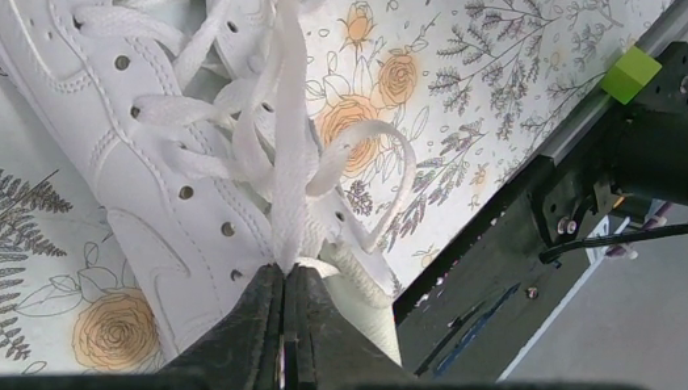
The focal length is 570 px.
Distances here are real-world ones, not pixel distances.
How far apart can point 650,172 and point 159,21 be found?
0.372m

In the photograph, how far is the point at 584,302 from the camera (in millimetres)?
487

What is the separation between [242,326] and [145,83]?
82 mm

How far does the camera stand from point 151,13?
152mm

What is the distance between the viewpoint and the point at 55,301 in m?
0.221

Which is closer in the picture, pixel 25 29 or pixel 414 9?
pixel 25 29

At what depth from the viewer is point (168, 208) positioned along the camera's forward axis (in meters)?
0.153

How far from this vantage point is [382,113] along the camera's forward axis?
1.003 ft

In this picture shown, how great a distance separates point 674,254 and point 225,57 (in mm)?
553

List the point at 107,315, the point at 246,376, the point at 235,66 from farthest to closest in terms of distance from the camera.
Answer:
the point at 107,315, the point at 235,66, the point at 246,376

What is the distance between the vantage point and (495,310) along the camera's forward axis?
1.332ft

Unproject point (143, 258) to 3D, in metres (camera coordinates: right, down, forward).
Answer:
(-0.059, 0.018, 0.161)

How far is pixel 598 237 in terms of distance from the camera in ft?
1.408

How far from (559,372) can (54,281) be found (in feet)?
1.377

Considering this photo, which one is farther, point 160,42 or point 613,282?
point 613,282

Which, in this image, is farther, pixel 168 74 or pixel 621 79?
pixel 621 79

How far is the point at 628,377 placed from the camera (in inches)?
22.84

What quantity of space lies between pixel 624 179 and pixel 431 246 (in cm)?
17.4

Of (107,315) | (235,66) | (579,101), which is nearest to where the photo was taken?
(235,66)

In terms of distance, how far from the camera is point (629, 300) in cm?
53.6

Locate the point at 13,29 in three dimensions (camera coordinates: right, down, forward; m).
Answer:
(-0.091, -0.046, 0.149)

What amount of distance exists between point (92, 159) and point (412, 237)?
0.220 meters

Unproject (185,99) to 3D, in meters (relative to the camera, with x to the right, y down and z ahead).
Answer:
(-0.042, -0.025, 0.147)
